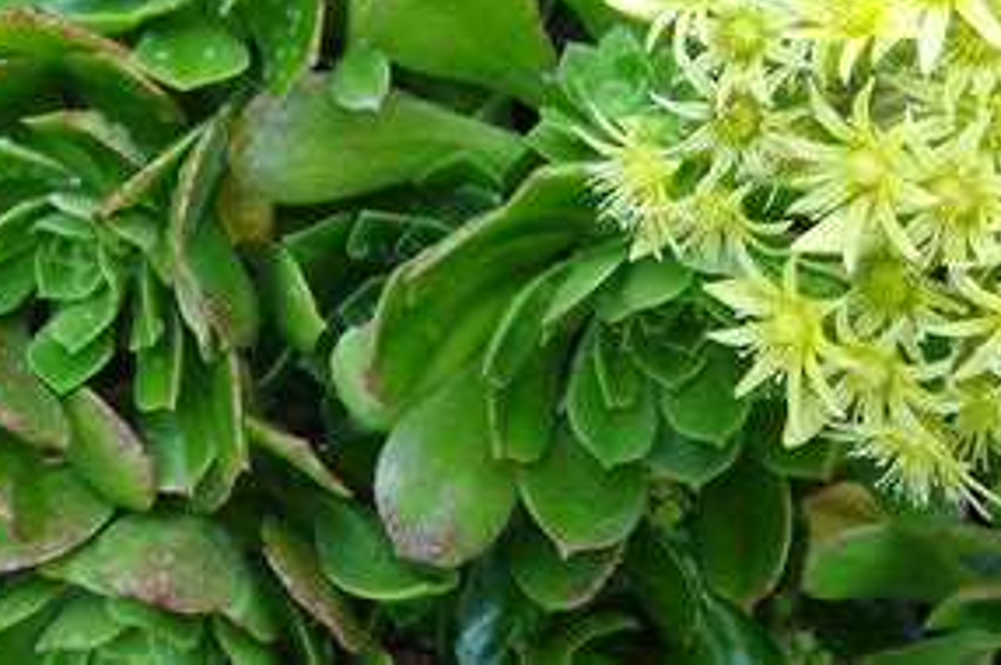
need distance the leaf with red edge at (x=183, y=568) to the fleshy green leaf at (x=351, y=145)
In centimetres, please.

roughly 11.2 centimetres

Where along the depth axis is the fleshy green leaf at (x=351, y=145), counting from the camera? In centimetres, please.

roughly 66.9 centimetres

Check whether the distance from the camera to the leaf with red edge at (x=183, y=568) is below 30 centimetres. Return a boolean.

false

